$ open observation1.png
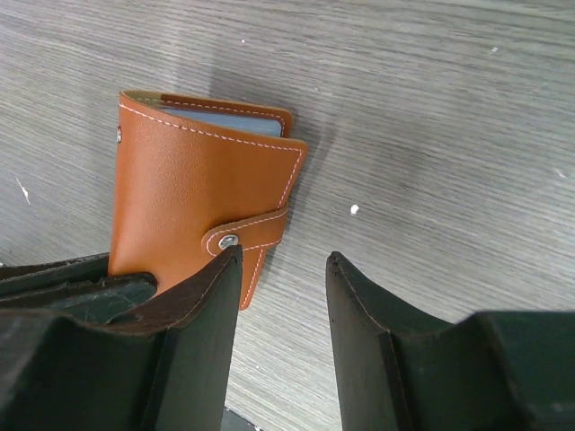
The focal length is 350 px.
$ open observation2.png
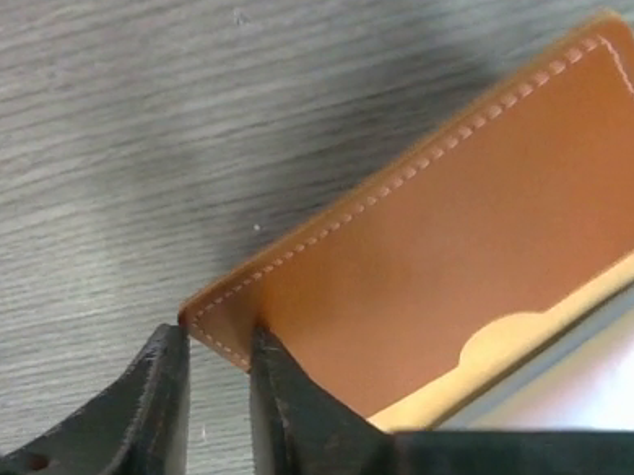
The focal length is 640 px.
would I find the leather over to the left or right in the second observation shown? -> Right.
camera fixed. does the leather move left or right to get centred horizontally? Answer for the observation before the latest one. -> Right.
